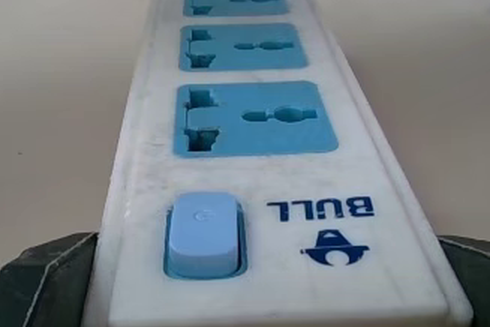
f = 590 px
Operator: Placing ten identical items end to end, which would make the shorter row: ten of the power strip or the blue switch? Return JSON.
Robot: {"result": "the blue switch"}
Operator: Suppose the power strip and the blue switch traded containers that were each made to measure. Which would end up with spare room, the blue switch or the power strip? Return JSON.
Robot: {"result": "the blue switch"}
